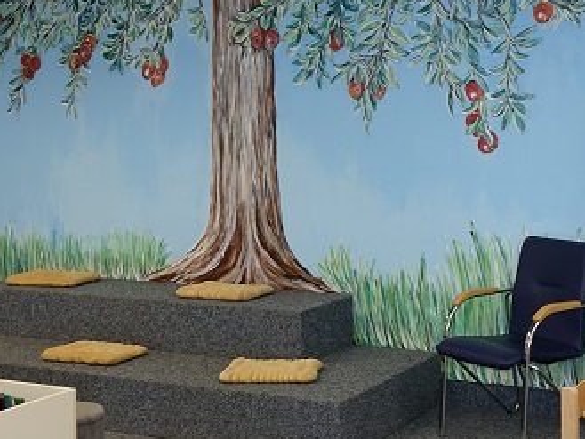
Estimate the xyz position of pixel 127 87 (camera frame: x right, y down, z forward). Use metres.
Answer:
(-1.06, -0.86, 6.92)

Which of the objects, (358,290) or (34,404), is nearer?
(34,404)

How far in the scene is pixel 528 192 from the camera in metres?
5.52

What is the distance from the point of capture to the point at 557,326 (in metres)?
5.13

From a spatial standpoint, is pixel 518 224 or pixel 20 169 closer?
pixel 518 224

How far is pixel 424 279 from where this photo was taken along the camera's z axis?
5.89 metres

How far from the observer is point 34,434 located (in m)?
3.56

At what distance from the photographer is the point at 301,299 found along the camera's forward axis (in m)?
6.04

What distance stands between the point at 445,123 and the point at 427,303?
1040mm

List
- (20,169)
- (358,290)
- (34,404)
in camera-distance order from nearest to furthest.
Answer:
(34,404) → (358,290) → (20,169)

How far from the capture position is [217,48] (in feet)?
21.3

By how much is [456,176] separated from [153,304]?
6.30 ft

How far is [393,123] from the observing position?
5913 mm

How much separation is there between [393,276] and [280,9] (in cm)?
175

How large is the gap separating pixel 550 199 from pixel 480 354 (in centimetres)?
106

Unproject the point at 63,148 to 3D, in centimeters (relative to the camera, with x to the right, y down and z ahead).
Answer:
(-153, -49, 725)

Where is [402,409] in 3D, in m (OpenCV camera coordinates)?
(0.58, 1.00, 5.39)

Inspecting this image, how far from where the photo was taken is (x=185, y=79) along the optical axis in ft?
21.8

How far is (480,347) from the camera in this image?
4.98m

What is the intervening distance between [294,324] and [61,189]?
236 cm

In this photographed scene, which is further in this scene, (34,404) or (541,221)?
(541,221)

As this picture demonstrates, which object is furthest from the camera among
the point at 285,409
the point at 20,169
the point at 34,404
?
the point at 20,169

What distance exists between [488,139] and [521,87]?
346 mm
